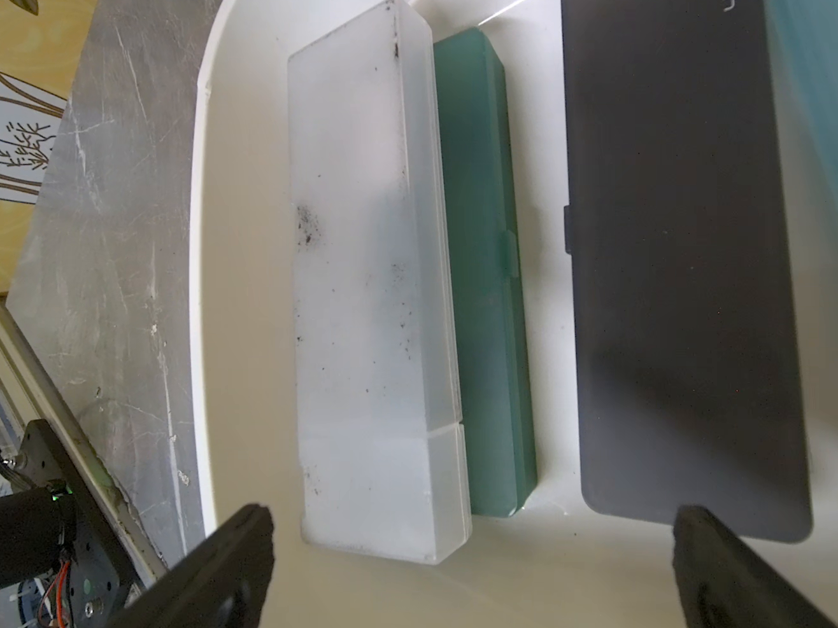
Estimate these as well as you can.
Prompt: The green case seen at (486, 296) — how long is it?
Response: 0.199 m

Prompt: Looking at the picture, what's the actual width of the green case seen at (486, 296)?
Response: 0.030 m

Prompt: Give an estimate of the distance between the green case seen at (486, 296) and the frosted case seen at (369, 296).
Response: 0.049 m

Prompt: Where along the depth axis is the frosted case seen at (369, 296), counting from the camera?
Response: 0.178 m

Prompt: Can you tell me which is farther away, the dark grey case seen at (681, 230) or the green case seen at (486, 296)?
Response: the green case

